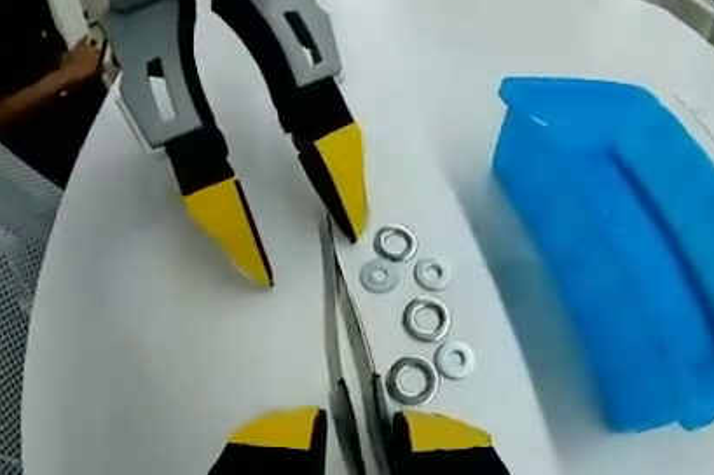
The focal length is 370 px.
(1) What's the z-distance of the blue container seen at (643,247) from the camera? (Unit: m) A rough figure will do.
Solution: ~0.16 m
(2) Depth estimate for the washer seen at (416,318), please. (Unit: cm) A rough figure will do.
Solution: ~14 cm
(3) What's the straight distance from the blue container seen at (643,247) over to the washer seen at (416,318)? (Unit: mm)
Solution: ~136 mm
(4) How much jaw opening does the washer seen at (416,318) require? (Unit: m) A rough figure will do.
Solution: ~0.02 m
